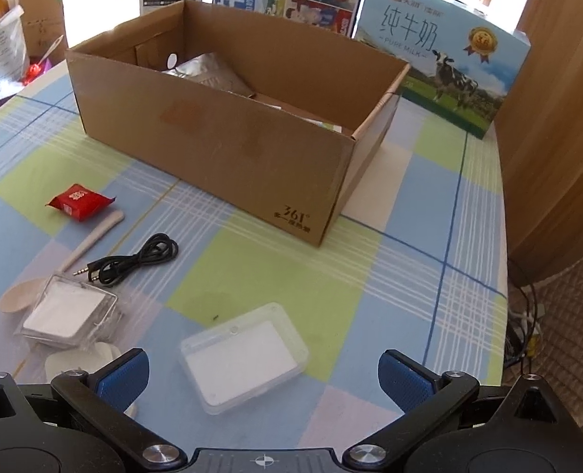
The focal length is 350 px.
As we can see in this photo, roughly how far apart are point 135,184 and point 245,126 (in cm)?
15.1

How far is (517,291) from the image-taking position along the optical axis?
28.02 inches

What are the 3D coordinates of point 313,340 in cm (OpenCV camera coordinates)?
(1.9, 8.2, 27.8)

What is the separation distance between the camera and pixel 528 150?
24.59 inches

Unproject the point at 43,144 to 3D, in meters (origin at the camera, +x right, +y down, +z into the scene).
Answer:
(-0.311, -0.128, 0.368)

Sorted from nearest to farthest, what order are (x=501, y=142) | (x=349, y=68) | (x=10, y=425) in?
(x=10, y=425)
(x=349, y=68)
(x=501, y=142)

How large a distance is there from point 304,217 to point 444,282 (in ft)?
0.516

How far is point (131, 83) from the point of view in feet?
0.931

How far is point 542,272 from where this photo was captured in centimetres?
77.1

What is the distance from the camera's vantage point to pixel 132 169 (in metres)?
0.358

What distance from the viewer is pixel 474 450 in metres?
0.055

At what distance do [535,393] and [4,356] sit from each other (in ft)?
1.122

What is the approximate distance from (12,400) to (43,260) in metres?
0.274

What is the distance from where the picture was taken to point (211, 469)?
0.166ft

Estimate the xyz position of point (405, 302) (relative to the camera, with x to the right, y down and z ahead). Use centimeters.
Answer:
(10.5, 5.8, 31.4)

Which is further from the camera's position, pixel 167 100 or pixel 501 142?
pixel 501 142

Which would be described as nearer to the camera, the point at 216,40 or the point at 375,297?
the point at 375,297

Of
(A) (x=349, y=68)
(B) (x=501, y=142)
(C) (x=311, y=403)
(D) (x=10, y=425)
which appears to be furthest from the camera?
(B) (x=501, y=142)

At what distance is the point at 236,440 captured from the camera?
222 mm

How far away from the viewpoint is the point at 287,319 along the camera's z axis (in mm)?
264

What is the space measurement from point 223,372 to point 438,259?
242mm

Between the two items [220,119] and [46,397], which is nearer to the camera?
[46,397]

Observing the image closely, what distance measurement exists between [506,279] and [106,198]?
43.7 cm
